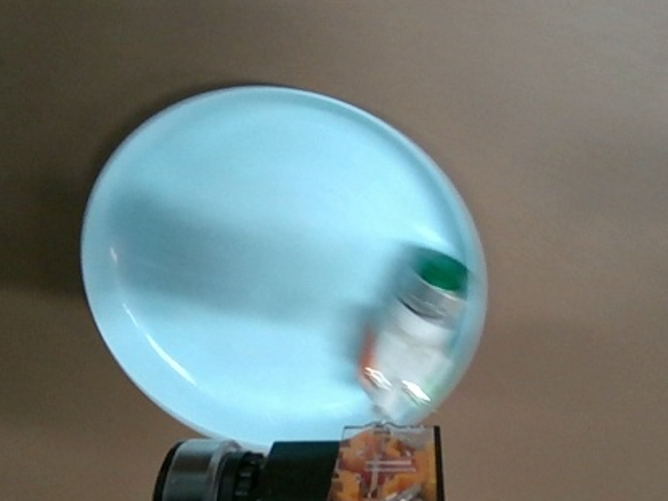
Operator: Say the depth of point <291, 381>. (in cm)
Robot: 32.4 cm
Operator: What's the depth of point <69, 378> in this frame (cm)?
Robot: 33.9 cm
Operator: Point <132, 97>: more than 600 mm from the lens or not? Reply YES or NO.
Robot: NO
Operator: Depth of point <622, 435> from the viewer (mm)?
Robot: 320 mm
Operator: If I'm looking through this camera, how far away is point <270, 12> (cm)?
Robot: 26.0 cm
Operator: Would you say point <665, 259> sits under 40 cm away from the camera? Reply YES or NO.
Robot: YES
